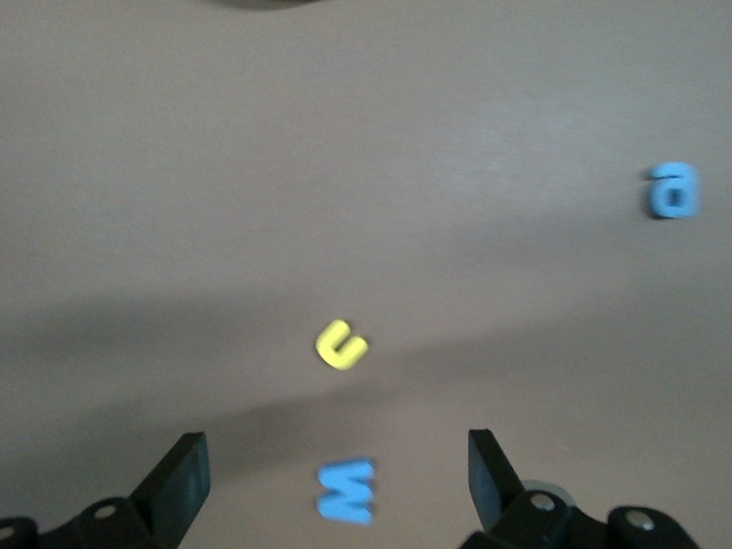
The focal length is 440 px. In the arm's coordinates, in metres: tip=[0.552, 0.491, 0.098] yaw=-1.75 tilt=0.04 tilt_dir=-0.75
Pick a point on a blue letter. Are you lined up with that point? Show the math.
Blue letter: at (675, 191)
Spot straight below the gripper: (344, 364)
Offset right in the picture ≈ 0.203 m
Offset up in the picture ≈ 0.101 m
Picture right, in the arm's axes = (cos(yaw), sin(yaw)) = (cos(-1.75), sin(-1.75)) = (-0.178, -0.984)
Picture up, in the arm's axes = (-sin(yaw), cos(yaw)) = (0.984, -0.178)
Move = offset right × picture right + offset up × picture up = 0.203 × (-0.178, -0.984) + 0.101 × (0.984, -0.178) = (0.063, -0.218) m
Goal = tip + move = (0.552, 0.491) + (0.063, -0.218) = (0.615, 0.273) m
Distance to move = √(0.063² + (-0.218)²) = 0.227 m
Lined up (within 0.02 m)? 0.227 ≥ 0.02, so no
